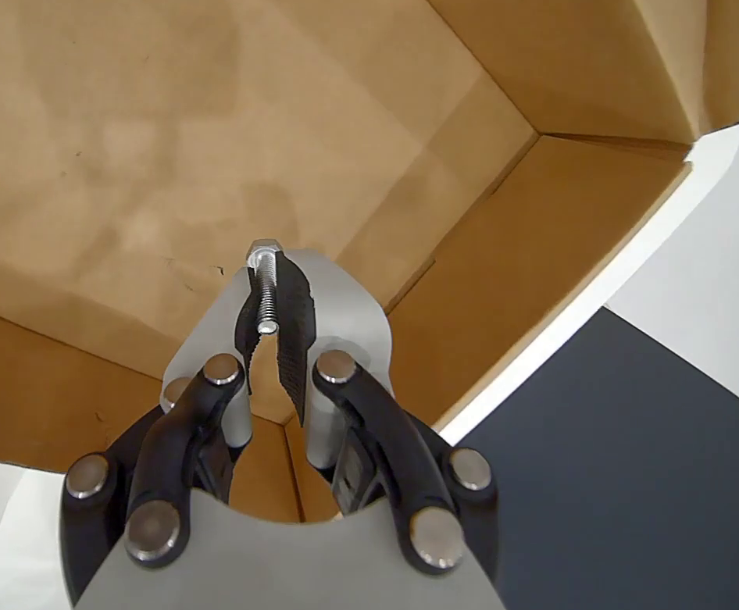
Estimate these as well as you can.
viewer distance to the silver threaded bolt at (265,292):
12.2 centimeters
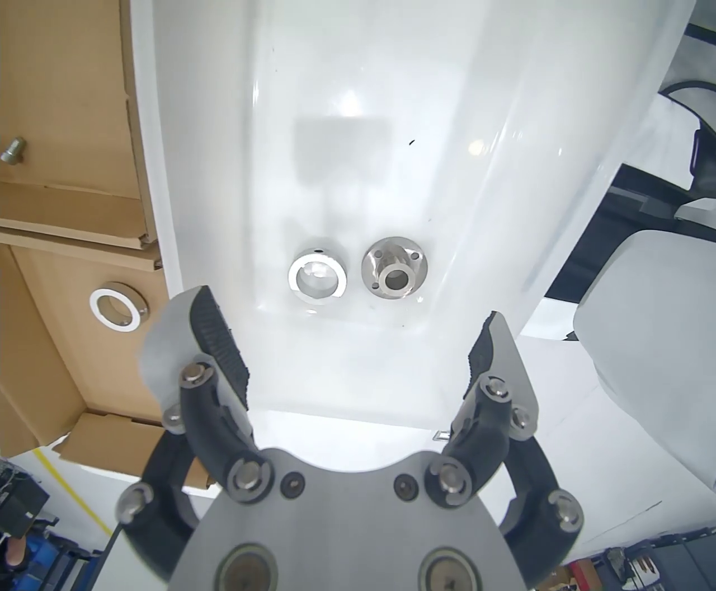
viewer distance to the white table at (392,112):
17.5 centimeters
